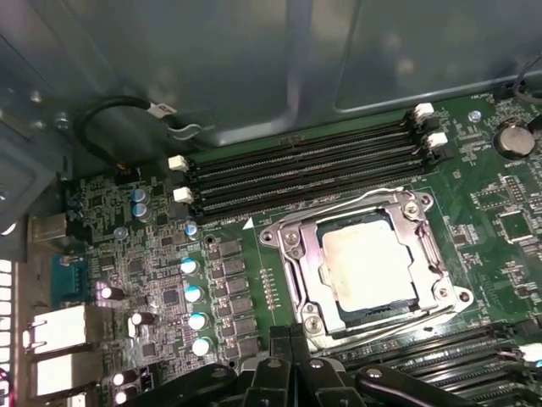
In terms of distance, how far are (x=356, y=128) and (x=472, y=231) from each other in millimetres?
90

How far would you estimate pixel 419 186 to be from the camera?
0.20 meters

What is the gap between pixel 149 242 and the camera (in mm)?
191

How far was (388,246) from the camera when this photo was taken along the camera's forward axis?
179mm

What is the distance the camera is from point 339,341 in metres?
0.17

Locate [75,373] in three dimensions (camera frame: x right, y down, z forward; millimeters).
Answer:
(-86, 74, 147)

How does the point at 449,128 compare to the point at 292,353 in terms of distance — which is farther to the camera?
the point at 449,128

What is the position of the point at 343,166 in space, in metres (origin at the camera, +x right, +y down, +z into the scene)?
(0.044, -0.024, 0.200)

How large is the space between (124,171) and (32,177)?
5.4 cm

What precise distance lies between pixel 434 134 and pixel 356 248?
8.0cm

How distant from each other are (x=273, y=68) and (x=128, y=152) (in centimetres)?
9.6

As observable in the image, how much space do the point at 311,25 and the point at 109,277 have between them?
163mm

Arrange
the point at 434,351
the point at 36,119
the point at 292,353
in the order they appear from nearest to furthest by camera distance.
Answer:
the point at 292,353
the point at 36,119
the point at 434,351

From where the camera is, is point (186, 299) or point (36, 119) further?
point (186, 299)

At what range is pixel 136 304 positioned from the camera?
18.0 cm

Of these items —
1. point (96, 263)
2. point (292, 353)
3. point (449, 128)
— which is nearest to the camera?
point (292, 353)

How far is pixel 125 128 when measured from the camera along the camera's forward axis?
0.570 ft

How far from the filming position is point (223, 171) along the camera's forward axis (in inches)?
7.94

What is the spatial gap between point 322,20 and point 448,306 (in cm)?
15.1

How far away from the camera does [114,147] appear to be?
18.5 centimetres

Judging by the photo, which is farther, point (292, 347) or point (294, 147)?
point (294, 147)

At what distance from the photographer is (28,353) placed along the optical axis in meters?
0.14

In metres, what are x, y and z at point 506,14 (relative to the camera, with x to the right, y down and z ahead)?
(0.115, -0.093, 0.161)
